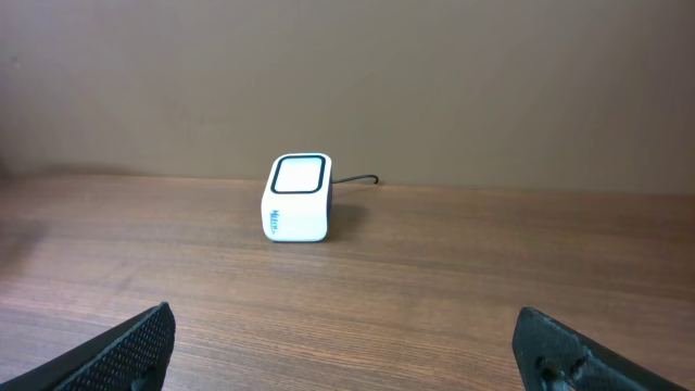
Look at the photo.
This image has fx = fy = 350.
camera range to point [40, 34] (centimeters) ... 68
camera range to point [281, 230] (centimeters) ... 48
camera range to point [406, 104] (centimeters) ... 58
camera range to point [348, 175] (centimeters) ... 66
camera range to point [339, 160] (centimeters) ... 65
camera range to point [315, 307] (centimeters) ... 37
